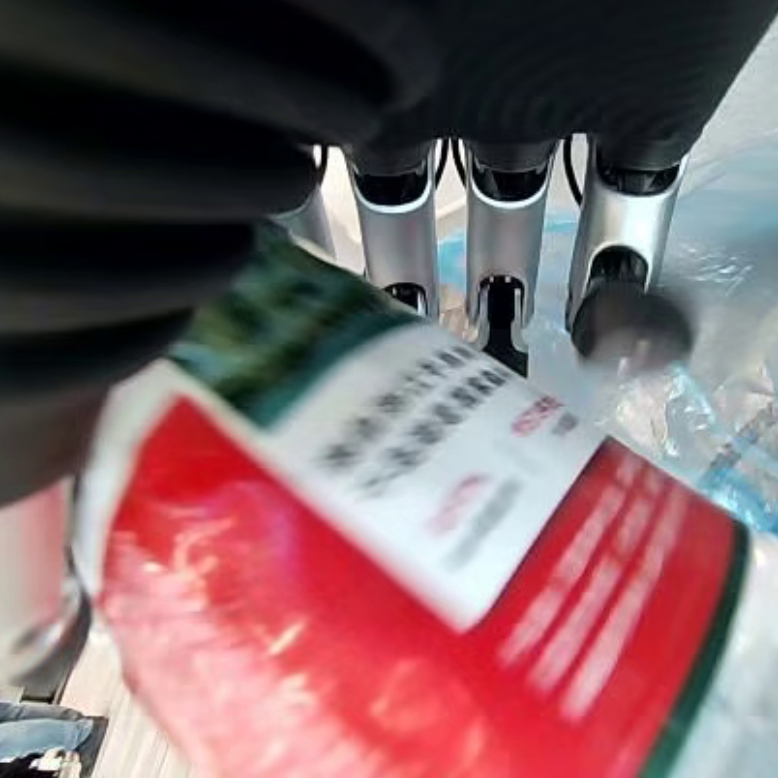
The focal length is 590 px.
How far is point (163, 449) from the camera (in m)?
0.075
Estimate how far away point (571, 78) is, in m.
0.071
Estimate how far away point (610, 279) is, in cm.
12.9
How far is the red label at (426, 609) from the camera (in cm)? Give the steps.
Actual span: about 7.4 cm
Opposite edges: (105, 579), (704, 636)
Span in pixels = sqrt((704 - 105)^2 + (636 - 579)^2) = 602 px
Distance from the camera = focal length * actual span / span in pixels = 590 * 7.4 / 602 = 7.3 cm
